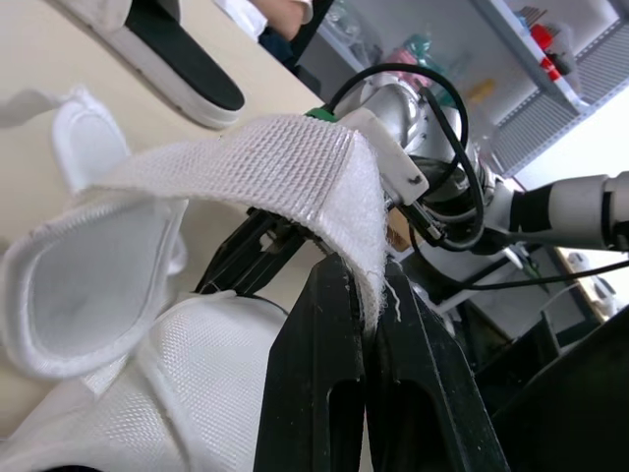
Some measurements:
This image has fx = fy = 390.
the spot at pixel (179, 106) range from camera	33.6 cm
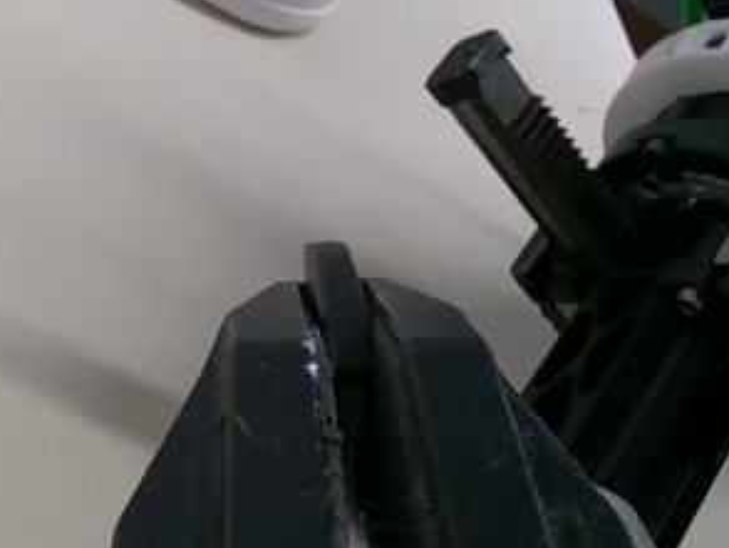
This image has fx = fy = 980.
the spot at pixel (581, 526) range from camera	6.8 cm
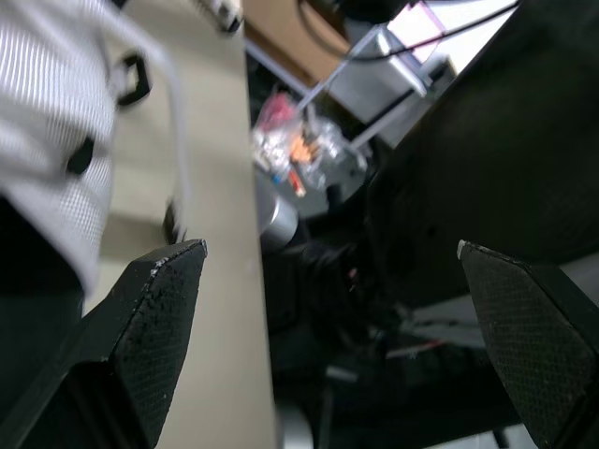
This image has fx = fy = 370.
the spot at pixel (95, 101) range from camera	11.8 cm
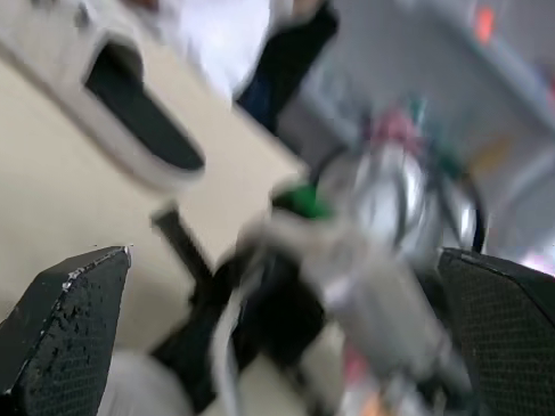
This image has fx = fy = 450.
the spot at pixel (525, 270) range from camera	8.1 cm
